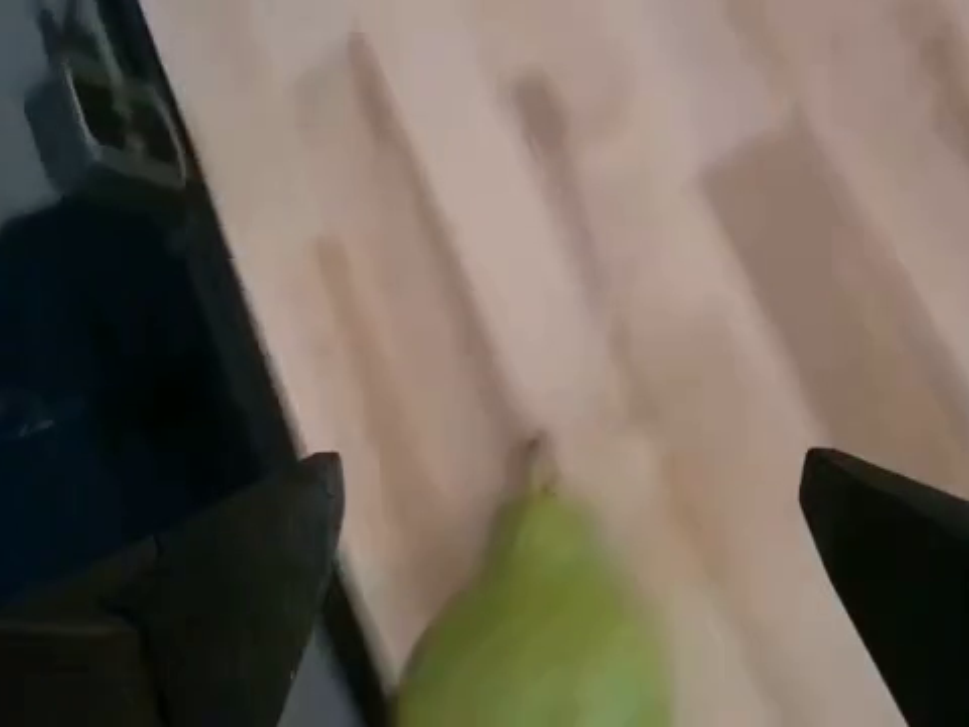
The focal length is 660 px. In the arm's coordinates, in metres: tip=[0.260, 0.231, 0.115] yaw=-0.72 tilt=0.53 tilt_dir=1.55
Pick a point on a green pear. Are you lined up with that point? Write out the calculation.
Green pear: at (519, 606)
Spot straight below the gripper: (680, 430)
Gap right in the picture: about -0.055 m
Gap up in the picture: about -0.063 m
Picture right, in the arm's axes = (cos(yaw), sin(yaw)) = (cos(-0.72), sin(-0.72)) = (0.752, -0.659)
Picture up, in the arm's axes = (-sin(yaw), cos(yaw)) = (0.659, 0.752)
Move = gap right * picture right + gap up * picture up = -0.055 * (0.752, -0.659) + (-0.063) * (0.659, 0.752) = (-0.083, -0.011) m
New position = tip + move = (0.260, 0.231) + (-0.083, -0.011) = (0.177, 0.220) m
Distance to move = sqrt((-0.083)^2 + (-0.011)^2) = 0.084 m
Lined up (within 0.02 m)? 0.084 >= 0.02, so no
